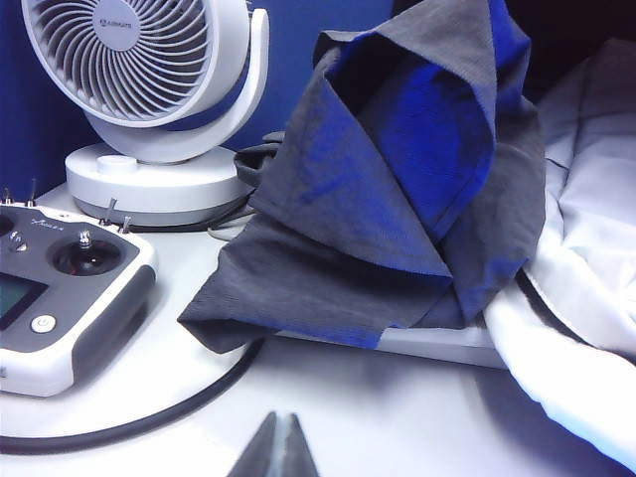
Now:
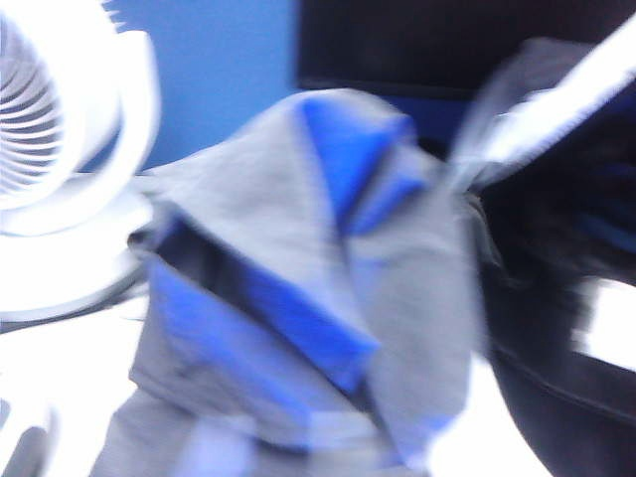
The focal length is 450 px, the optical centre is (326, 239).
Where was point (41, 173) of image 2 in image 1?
[182, 97]
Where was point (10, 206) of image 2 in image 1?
[150, 124]
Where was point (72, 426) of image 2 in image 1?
[172, 294]
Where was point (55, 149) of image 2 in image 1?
[199, 76]
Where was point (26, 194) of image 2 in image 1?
[164, 116]
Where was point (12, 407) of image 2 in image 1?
[140, 251]
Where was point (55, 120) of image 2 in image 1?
[201, 54]
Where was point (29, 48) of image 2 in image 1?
out of view
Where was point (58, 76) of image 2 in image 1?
[212, 15]
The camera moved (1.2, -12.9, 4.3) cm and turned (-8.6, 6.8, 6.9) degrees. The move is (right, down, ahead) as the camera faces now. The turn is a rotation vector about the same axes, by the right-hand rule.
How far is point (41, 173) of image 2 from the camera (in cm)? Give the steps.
In image 1: (182, 97)
Lens distortion: small
Without the rotation = (182, 97) rotated by (8.6, -6.8, -6.9) degrees = (87, 33)
Parallax in y = 33 - 173 = -140 px
Pixels from centre = 33 - 239 = -206 px
Depth = (focal length · move down - pixels from centre · move ahead) / parallax = (450 · (-12.9) - (-206) · 4.3) / (-140) = (-5805 - (-885.8)) / (-140) = -4919.2 / (-140) = 35.1 cm
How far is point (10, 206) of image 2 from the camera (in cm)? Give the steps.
In image 1: (150, 124)
Lens distortion: small
Without the rotation = (150, 124) rotated by (8.6, -6.8, -6.9) degrees = (56, 68)
Parallax in y = 68 - 206 = -138 px
Pixels from centre = 68 - 239 = -171 px
Depth = (focal length · move down - pixels from centre · move ahead) / parallax = (450 · (-12.9) - (-171) · 4.3) / (-138) = (-5805 - (-735.3)) / (-138) = -5069.7 / (-138) = 36.7 cm
